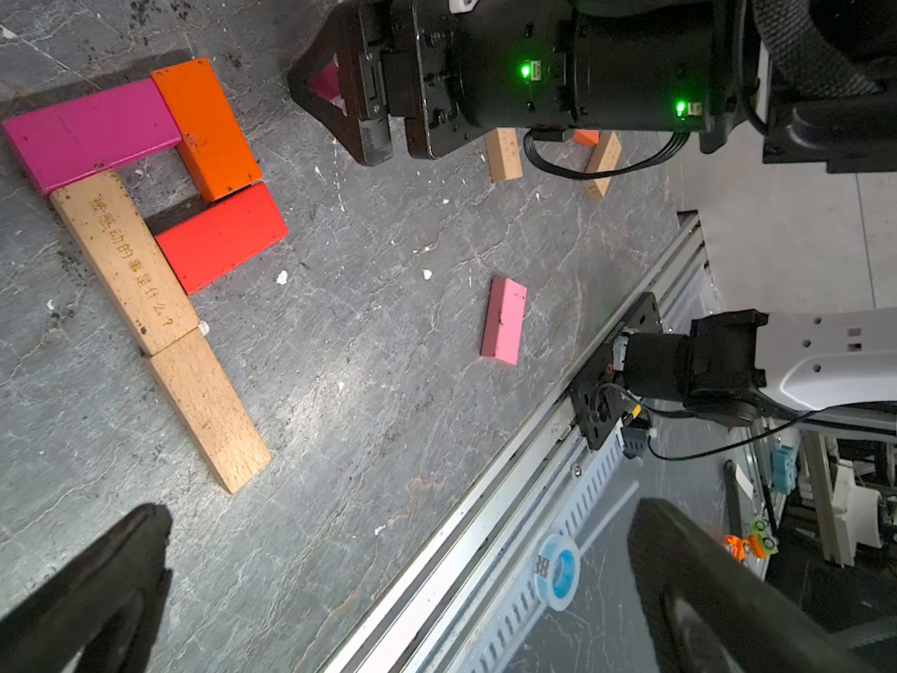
Not the length, the width: how wide is the orange brick at pixel (216, 152)? (Unit: m) Use a full sentence.
Answer: The breadth of the orange brick at pixel (216, 152) is about 0.027 meters.
Now determine: the magenta brick at pixel (79, 137) or the orange brick at pixel (216, 152), which is farther from the camera? Use a full sentence.
Answer: Between the magenta brick at pixel (79, 137) and the orange brick at pixel (216, 152), the greater distance from the camera belongs to the orange brick.
